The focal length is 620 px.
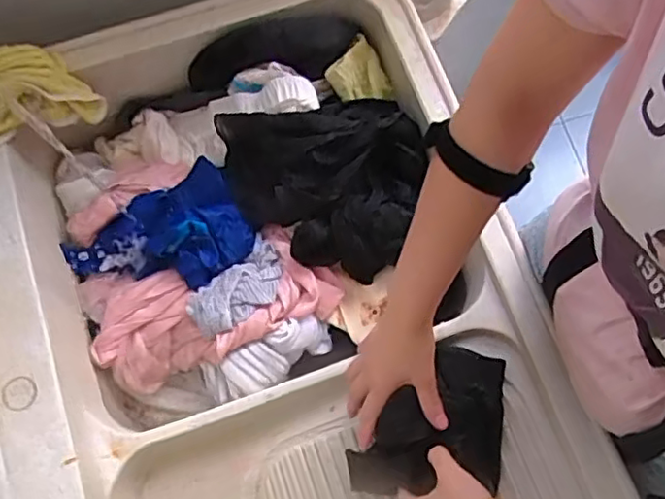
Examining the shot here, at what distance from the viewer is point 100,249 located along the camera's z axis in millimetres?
741

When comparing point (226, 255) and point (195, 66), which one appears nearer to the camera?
point (226, 255)

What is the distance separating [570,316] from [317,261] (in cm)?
31.7

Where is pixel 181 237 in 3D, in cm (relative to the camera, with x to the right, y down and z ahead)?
(-18.1, -1.4, 75.0)

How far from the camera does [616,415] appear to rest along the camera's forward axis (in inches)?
18.80

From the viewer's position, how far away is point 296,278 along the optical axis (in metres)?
0.747

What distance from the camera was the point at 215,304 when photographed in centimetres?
73.4

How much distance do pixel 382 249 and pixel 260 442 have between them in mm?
268

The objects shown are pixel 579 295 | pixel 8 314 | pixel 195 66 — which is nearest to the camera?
pixel 579 295

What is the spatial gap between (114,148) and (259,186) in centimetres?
23.6

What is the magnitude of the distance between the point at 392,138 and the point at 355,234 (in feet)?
0.424

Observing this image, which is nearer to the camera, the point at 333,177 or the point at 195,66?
the point at 333,177

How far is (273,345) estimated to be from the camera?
73.4 cm

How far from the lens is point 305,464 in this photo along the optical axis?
708 mm

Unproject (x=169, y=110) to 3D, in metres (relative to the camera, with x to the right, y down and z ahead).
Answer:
(-0.218, -0.185, 0.853)

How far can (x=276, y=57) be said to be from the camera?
81.3 centimetres

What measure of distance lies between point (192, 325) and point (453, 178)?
0.408 meters

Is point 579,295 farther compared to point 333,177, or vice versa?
point 333,177

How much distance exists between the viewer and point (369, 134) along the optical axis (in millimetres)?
740

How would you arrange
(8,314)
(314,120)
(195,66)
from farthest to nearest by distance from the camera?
(195,66) > (314,120) > (8,314)

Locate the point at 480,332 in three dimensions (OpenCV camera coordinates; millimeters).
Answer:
(162, 91, 673)

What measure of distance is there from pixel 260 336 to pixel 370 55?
0.389 meters

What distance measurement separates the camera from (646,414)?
0.458 m
